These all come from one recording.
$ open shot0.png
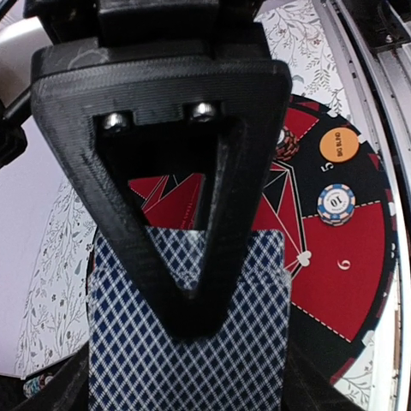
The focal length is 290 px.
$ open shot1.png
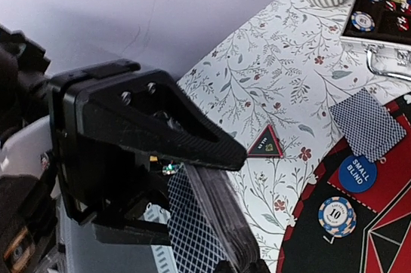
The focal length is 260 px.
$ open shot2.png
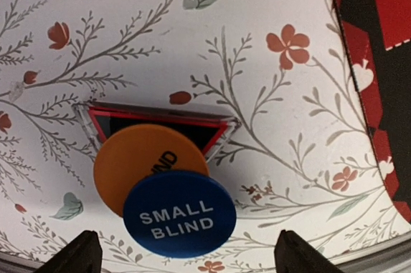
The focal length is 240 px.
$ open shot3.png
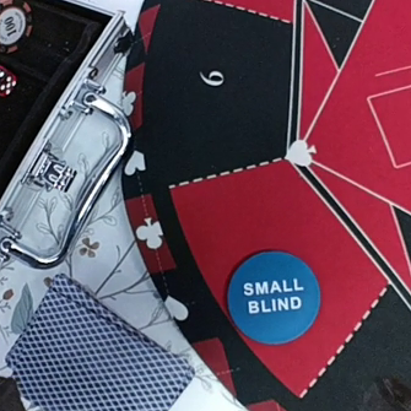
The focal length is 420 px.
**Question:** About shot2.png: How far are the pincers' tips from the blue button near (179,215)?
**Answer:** approximately 14 millimetres

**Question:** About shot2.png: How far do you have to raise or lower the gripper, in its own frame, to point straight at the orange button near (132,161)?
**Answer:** 33 millimetres up

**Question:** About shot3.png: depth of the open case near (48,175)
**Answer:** approximately 223 millimetres

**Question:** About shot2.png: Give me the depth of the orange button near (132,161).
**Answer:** approximately 93 millimetres

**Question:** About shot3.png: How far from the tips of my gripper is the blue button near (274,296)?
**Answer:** approximately 124 millimetres

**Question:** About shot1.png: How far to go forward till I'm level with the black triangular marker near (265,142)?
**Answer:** approximately 279 millimetres

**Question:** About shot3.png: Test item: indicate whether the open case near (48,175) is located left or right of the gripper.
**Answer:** left

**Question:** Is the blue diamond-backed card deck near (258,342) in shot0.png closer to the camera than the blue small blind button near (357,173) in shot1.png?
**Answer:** yes

